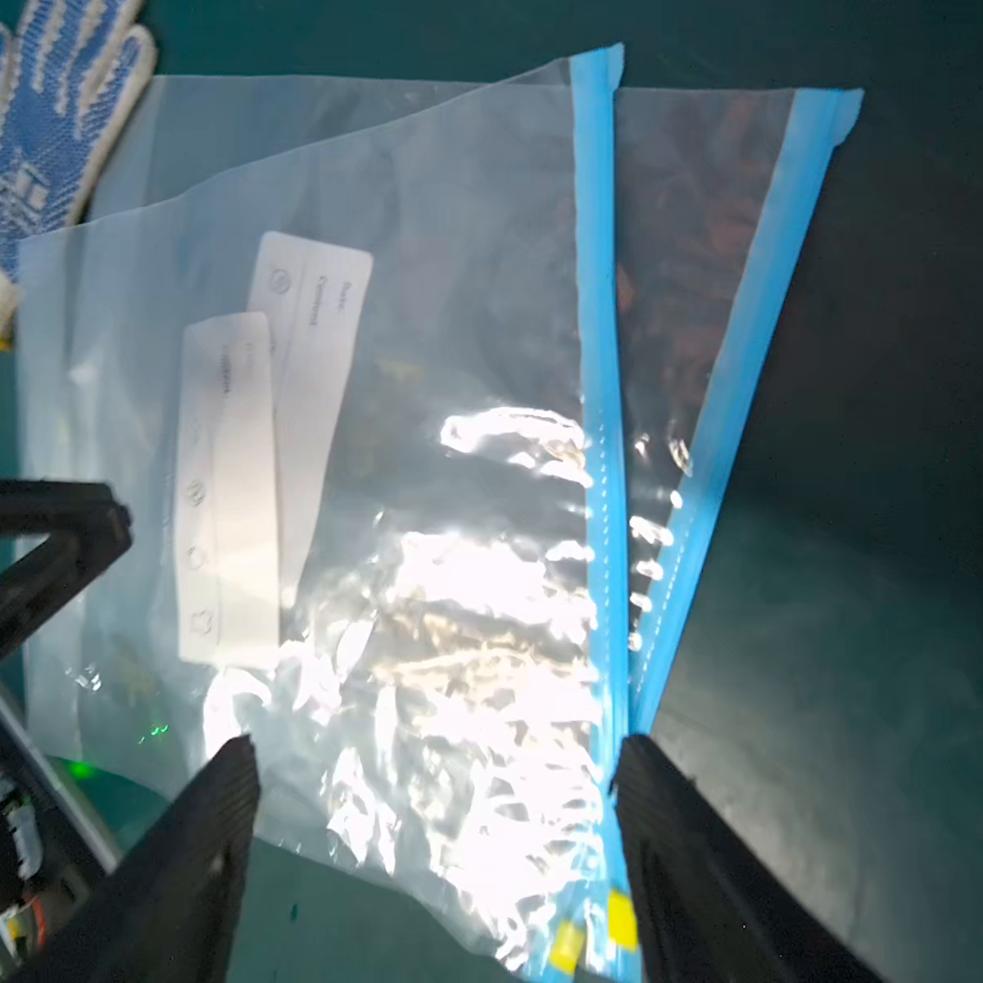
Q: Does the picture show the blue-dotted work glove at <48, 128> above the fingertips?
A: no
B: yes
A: B
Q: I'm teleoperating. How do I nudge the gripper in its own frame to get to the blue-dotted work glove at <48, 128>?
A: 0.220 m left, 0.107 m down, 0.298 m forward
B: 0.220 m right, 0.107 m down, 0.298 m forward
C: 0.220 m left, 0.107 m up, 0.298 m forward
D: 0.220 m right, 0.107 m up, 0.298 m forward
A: C
